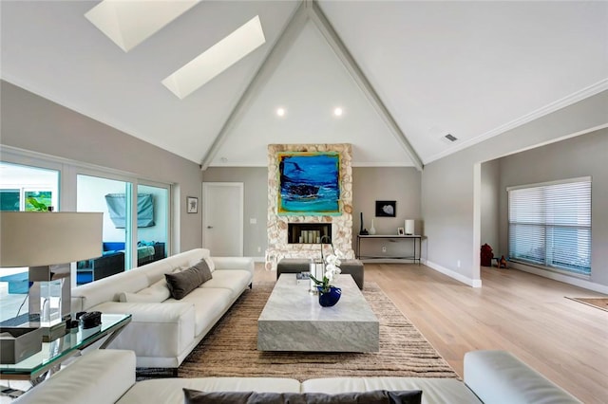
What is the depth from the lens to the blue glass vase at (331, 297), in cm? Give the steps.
Edges: (318, 296), (341, 296)
True span parallel to the image plane ≈ 22.8 cm
Span in pixels = 341 − 318 = 23 px
Focal length ≈ 260 px
Depth = focal length × true span ÷ span in pixels = 260 × 22.8 ÷ 23 = 257.7 cm
